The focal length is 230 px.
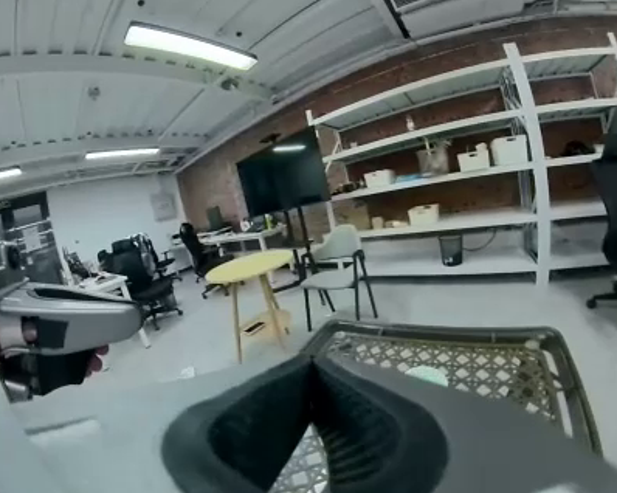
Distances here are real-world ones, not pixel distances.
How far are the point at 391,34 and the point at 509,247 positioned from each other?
2859mm

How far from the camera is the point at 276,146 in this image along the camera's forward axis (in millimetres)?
2272

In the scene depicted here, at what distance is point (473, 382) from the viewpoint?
369 millimetres

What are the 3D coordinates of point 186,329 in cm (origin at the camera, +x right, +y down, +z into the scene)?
(-136.7, 93.9, 240.4)

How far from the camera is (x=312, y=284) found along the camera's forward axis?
1.74m

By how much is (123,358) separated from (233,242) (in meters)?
2.97

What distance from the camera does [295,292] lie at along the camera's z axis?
2.81m

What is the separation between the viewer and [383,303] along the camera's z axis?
2061 millimetres

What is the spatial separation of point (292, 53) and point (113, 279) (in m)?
3.28

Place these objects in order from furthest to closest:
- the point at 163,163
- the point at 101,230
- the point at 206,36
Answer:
the point at 163,163
the point at 101,230
the point at 206,36

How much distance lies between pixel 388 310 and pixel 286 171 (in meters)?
1.65

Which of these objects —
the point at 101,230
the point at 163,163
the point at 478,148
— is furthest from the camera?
the point at 163,163

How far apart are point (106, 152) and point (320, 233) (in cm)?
353.6

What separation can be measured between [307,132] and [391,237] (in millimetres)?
1638

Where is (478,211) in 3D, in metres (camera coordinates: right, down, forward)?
(1.752, -0.350, 2.078)

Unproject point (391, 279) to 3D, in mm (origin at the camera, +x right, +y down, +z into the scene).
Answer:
(909, 370, 2472)

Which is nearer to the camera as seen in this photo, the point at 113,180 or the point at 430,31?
the point at 430,31

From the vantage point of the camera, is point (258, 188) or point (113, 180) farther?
point (113, 180)

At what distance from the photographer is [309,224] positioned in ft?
11.59

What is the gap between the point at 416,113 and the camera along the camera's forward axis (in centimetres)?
225.5

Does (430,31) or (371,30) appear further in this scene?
(371,30)

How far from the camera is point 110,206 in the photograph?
4216 mm

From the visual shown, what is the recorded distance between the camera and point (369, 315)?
192.0 centimetres
